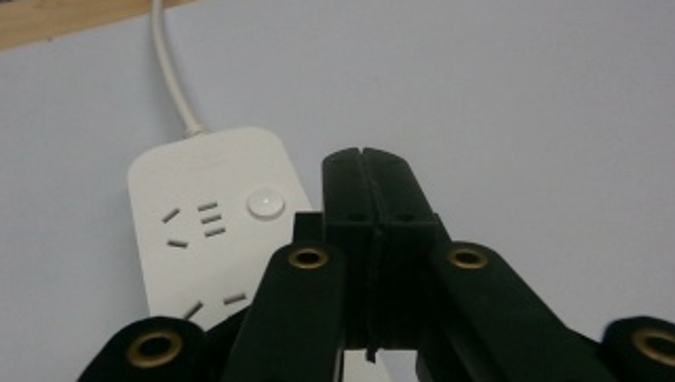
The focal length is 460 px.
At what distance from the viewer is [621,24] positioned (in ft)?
1.180

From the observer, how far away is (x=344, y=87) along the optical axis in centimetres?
29.2

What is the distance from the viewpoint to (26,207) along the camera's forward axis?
0.213 meters

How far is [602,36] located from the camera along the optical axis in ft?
1.137

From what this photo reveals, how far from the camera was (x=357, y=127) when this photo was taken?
268 mm

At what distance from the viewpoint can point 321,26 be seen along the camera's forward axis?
1.106 feet

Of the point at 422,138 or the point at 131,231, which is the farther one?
the point at 422,138

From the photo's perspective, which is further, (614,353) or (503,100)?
(503,100)

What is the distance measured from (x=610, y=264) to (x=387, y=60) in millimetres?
185

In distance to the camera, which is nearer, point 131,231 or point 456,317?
point 456,317

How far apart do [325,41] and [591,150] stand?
0.602 ft

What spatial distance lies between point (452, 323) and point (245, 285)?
0.338ft

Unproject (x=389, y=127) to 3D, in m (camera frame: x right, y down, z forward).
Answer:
(0.030, -0.037, 0.269)

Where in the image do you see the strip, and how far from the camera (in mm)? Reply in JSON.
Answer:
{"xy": [207, 218], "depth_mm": 175}

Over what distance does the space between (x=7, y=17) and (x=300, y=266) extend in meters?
0.392

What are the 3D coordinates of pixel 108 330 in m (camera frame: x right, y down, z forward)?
(-0.091, 0.056, 0.178)

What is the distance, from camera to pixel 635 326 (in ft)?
0.210

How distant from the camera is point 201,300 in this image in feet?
0.504
